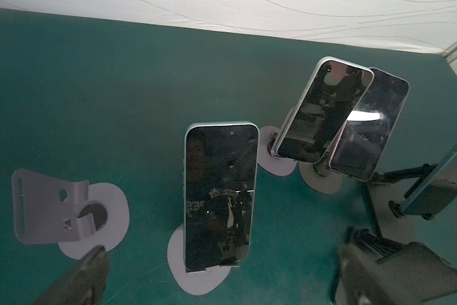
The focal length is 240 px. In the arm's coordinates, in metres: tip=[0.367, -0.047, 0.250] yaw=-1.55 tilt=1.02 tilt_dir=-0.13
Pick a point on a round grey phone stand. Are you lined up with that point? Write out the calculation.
Round grey phone stand: at (77, 215)
Spot straight below the gripper: (175, 272)
Gap right in the picture ≈ -0.111 m
Gap up in the picture ≈ 0.049 m
Picture right, in the arm's axes = (cos(yaw), sin(yaw)) = (cos(-1.55), sin(-1.55)) = (0.021, -1.000)
Picture up, in the arm's axes = (-sin(yaw), cos(yaw)) = (1.000, 0.021)
Move = gap right · picture right + gap up · picture up = -0.111 · (0.021, -1.000) + 0.049 · (1.000, 0.021) = (0.047, 0.112) m
New position = tip + move = (0.367, -0.047) + (0.047, 0.112) = (0.414, 0.065) m
Length of the move = √(0.047² + 0.112²) = 0.121 m
Lined up (within 0.02 m)? 0.121 ≥ 0.02, so no
